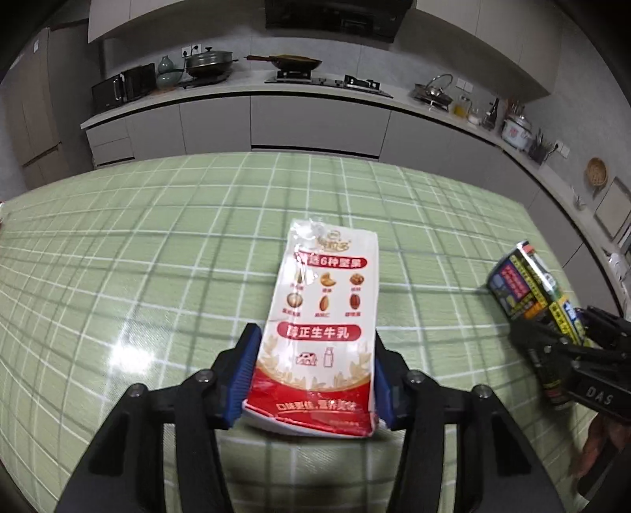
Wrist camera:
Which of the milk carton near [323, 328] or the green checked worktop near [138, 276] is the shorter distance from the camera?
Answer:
the milk carton
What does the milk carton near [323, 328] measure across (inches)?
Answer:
1.9 inches
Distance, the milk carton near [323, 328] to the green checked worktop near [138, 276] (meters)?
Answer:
0.141 meters
